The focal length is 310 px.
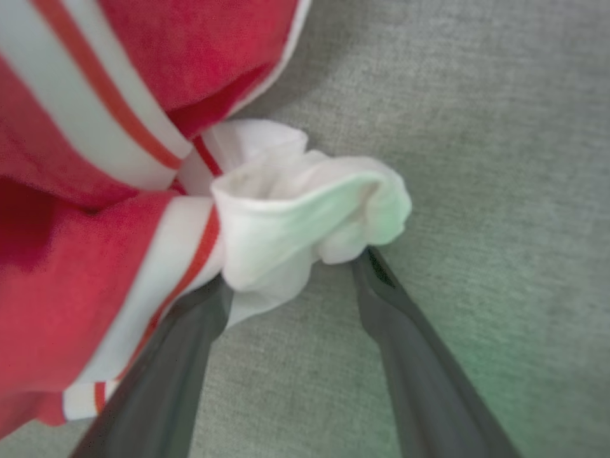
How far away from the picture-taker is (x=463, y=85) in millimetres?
81

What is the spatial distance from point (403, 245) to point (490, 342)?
0.037 metres

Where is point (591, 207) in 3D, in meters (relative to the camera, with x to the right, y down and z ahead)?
(0.073, -0.006, 0.079)

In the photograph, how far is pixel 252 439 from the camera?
108 mm

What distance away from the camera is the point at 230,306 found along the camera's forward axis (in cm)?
9.2

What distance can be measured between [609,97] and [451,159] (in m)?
0.041

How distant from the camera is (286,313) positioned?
97mm

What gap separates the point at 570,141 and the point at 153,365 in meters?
0.112

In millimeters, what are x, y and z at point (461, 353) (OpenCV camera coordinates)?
(44, 35, 89)

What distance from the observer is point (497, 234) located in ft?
0.274

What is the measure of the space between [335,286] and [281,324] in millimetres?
21

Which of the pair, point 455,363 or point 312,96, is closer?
point 455,363

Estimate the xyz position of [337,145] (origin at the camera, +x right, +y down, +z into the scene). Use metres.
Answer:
(0.009, -0.024, 0.087)

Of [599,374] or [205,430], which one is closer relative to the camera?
[599,374]

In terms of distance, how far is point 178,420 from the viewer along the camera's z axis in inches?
2.39

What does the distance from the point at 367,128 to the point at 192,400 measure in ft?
0.263

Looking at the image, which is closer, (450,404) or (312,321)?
(450,404)

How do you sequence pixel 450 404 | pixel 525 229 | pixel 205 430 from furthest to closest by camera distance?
1. pixel 205 430
2. pixel 525 229
3. pixel 450 404

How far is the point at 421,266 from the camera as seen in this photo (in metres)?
0.088

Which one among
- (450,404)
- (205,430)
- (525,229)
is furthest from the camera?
(205,430)

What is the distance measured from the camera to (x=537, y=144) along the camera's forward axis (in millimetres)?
79

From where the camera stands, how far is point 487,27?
0.079m

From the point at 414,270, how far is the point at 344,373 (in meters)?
0.039
